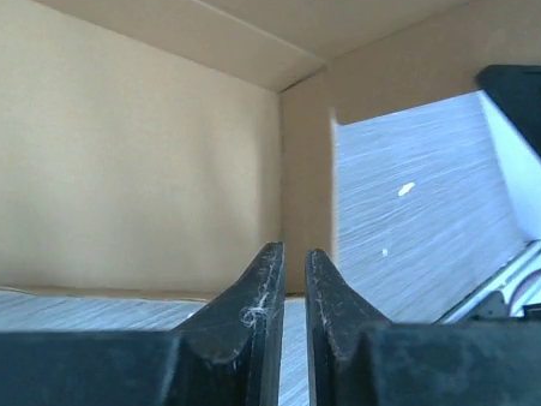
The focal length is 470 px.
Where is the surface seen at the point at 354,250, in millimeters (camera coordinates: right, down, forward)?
(83, 46, 457)

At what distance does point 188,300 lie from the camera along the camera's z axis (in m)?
0.331

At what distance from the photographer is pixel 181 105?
0.363 metres

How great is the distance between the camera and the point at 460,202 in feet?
2.002

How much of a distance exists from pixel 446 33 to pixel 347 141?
0.674 ft

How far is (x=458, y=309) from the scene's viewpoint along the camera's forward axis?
555 millimetres

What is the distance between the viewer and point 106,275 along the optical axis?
302 mm

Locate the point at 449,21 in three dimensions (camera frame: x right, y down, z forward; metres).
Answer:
(0.112, -0.113, 0.284)

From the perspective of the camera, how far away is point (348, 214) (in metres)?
0.462

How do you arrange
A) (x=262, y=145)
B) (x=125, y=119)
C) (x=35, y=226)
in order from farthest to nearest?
(x=262, y=145), (x=125, y=119), (x=35, y=226)

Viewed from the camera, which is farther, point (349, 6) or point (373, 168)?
point (373, 168)

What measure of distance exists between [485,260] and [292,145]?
373 millimetres

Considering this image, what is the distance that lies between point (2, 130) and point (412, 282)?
407mm

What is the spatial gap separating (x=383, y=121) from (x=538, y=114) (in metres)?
0.302

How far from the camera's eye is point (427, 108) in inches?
23.87

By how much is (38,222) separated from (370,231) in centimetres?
30.8

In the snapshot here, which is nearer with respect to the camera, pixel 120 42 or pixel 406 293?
pixel 120 42

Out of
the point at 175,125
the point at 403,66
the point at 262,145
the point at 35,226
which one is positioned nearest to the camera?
the point at 35,226

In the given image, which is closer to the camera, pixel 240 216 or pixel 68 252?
pixel 68 252

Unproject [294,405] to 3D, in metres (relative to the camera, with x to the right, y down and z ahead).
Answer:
(0.019, 0.161, 0.374)

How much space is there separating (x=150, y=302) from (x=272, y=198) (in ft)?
0.451

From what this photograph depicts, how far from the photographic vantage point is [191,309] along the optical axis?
13.16 inches

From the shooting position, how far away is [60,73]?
30.9cm
